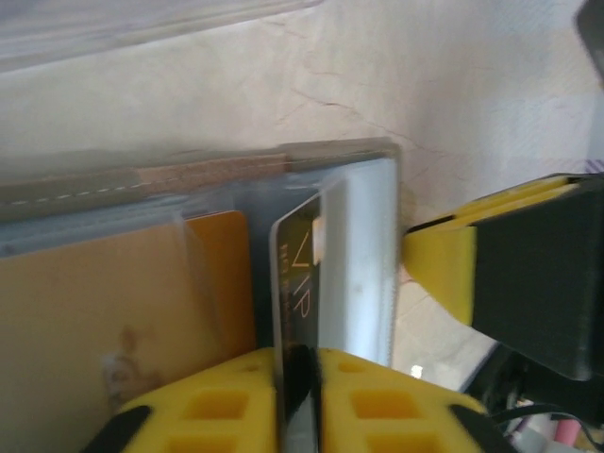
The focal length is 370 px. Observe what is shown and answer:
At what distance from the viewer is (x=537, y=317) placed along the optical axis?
11.2cm

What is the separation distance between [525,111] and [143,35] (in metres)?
0.264

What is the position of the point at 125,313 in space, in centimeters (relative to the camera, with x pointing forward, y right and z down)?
(6.9, -3.2, 1.6)

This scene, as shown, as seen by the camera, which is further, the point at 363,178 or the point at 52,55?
the point at 363,178

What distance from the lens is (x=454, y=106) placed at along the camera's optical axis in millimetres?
175

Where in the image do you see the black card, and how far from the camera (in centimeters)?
(300, 274), 8.4 centimeters

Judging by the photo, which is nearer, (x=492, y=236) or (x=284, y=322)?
(x=284, y=322)

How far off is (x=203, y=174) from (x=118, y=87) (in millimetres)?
25

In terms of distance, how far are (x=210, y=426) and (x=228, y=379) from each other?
0.015 m

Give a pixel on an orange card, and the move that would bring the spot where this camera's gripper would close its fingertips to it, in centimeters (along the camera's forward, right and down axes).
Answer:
(219, 274), offset (-1.1, -1.8, -2.5)

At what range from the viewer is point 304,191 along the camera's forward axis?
103 mm

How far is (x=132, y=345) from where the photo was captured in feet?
0.231

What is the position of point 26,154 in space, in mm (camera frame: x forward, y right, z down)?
(63, -46, -13)

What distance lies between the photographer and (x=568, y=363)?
0.362ft

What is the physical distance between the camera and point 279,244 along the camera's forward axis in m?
0.075

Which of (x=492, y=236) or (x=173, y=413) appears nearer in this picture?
(x=173, y=413)

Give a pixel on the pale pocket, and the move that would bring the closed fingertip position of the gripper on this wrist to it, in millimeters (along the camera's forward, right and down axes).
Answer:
(368, 236), offset (36, 24, -32)

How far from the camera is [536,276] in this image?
0.110 metres

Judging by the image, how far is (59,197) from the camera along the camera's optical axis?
2.63 inches

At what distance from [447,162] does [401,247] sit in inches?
2.16
